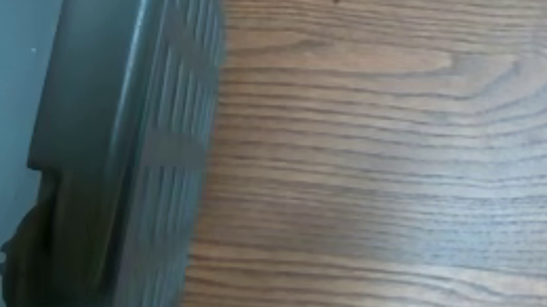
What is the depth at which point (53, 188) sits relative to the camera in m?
0.158

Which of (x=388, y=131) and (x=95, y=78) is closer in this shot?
(x=95, y=78)

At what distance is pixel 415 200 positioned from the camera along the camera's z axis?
387 millimetres

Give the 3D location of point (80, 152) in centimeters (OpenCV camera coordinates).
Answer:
(-4.2, 0.0, 15.7)

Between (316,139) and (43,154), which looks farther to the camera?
(316,139)

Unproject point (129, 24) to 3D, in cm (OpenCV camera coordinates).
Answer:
(-3.1, -2.9, 15.8)

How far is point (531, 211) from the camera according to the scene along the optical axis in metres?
0.379

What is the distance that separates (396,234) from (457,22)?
0.421ft

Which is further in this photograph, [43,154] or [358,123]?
[358,123]

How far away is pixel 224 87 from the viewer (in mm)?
403

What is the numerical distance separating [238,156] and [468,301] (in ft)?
0.512

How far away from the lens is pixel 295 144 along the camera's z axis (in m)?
0.396

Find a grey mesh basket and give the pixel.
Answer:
(135, 112)

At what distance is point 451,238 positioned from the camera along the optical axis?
15.09 inches

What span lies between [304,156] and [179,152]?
115 mm

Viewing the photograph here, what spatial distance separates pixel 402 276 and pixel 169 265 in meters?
0.138

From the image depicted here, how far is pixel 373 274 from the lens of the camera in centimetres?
38.7

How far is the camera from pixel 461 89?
0.388m
